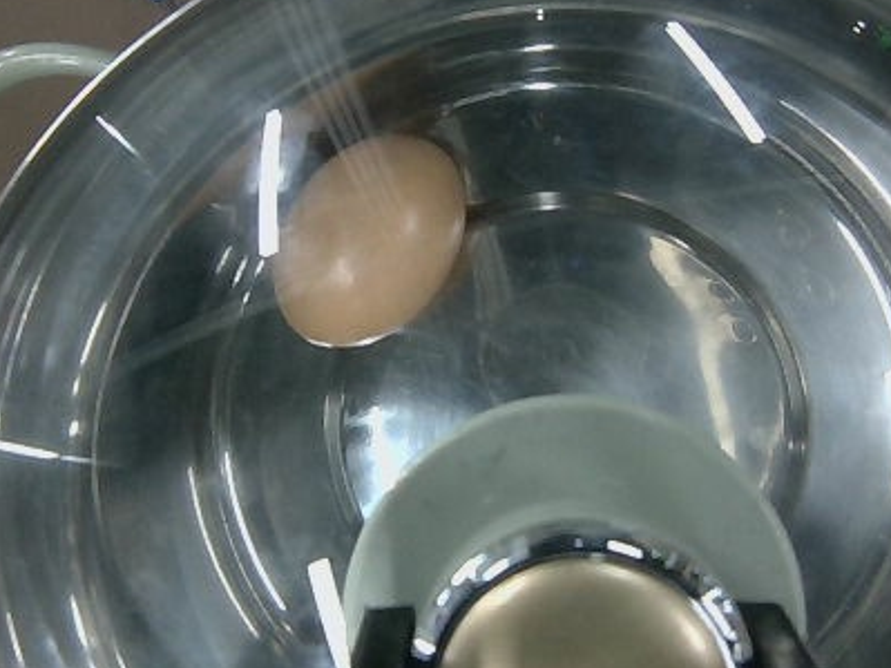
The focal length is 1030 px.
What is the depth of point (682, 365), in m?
0.287
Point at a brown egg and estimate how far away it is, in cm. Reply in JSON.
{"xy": [371, 233], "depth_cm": 25.1}
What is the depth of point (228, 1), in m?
0.189
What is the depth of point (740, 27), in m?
0.201
